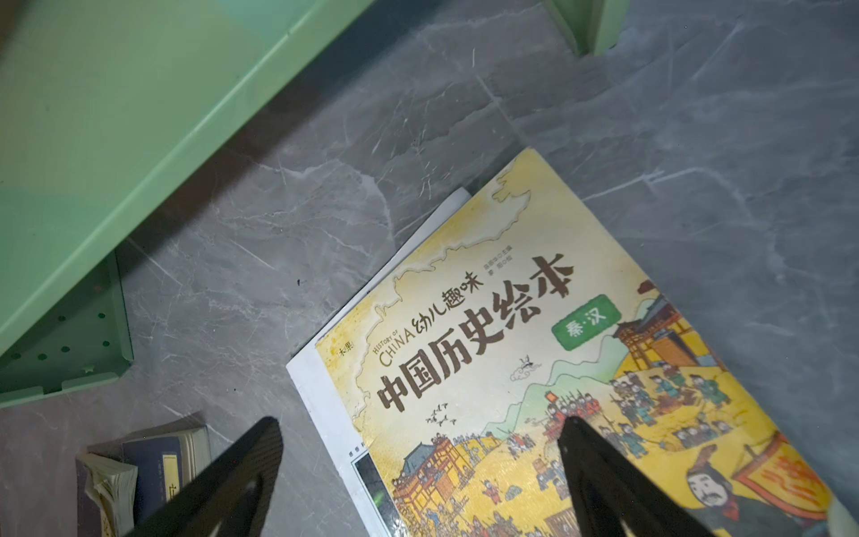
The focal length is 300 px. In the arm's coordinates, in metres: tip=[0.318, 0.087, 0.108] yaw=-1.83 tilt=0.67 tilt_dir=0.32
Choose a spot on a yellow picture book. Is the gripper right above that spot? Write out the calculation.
Yellow picture book: at (517, 329)
Where the gripper would land: (484, 365)
Offset right in the picture: about 0.019 m
Offset up in the picture: about 0.022 m
Picture right, in the arm's axes = (cos(yaw), sin(yaw)) = (cos(-1.83), sin(-1.83)) = (-0.256, -0.967)
Picture up, in the arm's axes = (-sin(yaw), cos(yaw)) = (0.967, -0.256)
Move = offset right * picture right + offset up * picture up = 0.019 * (-0.256, -0.967) + 0.022 * (0.967, -0.256) = (0.016, -0.024) m
New position = tip + move = (0.318, 0.087) + (0.016, -0.024) = (0.334, 0.063) m
Distance to move = sqrt(0.016^2 + (-0.024)^2) = 0.029 m
Lined up (within 0.02 m)? 0.029 >= 0.02, so no
